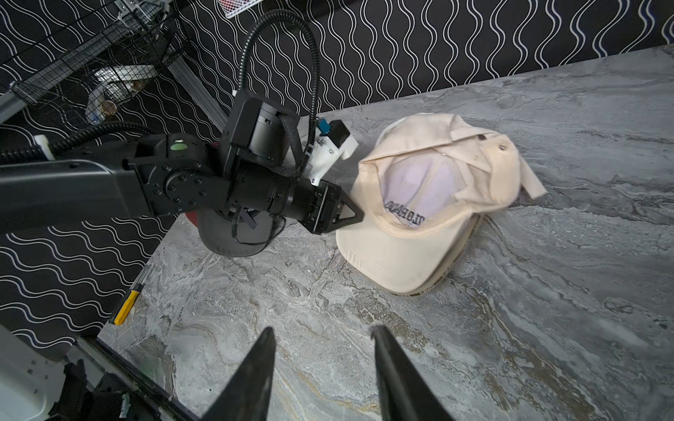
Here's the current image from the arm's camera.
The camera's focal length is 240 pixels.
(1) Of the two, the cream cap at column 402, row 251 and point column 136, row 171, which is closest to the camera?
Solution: point column 136, row 171
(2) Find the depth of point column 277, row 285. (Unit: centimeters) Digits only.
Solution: 44.2
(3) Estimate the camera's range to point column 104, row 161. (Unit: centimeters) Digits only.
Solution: 21.6
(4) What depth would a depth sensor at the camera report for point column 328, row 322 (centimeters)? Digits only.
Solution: 36.6
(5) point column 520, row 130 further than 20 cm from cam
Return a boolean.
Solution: True
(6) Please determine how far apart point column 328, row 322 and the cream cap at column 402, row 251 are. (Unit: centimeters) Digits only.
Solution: 16.2
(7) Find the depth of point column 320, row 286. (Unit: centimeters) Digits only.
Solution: 40.7
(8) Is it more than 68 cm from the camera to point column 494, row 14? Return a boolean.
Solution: False
